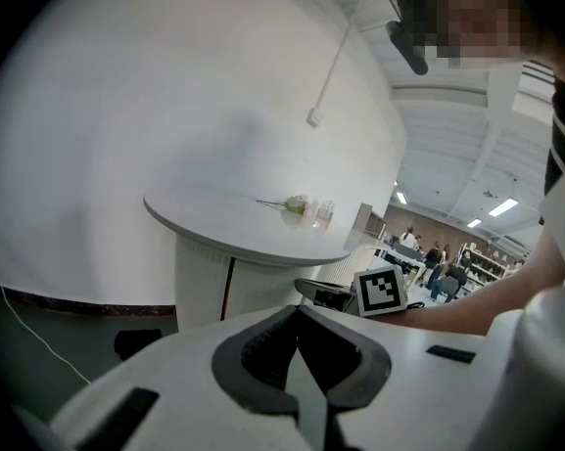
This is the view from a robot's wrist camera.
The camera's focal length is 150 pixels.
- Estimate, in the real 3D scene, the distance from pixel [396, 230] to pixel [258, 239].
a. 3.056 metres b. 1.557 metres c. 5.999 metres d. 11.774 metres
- c
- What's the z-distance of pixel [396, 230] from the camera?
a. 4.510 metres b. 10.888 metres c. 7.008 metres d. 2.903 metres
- a
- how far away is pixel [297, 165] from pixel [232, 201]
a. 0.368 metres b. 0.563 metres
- b
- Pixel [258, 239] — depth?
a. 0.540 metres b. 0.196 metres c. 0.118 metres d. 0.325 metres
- b
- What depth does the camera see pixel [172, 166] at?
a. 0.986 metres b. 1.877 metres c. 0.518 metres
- c
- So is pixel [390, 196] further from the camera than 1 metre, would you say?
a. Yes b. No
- a
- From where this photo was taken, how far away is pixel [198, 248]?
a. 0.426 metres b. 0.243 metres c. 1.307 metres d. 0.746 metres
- b
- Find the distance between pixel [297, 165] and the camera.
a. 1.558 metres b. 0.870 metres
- b
